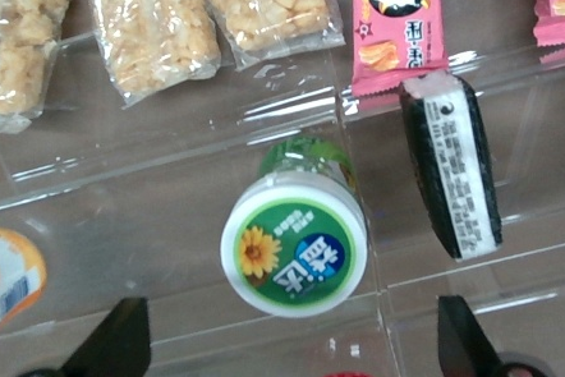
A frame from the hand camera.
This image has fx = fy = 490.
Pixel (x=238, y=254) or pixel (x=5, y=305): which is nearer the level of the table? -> Pixel (x=5, y=305).
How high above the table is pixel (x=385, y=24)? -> 65 mm.
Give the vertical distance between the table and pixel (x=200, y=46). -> 54 mm.
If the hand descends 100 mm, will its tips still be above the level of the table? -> Yes.
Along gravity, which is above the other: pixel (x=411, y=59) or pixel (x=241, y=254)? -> Pixel (x=241, y=254).
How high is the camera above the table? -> 338 mm.
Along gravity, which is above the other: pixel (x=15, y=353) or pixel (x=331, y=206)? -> Pixel (x=331, y=206).
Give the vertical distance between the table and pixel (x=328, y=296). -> 169 mm.
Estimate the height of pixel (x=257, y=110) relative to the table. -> 0 mm.
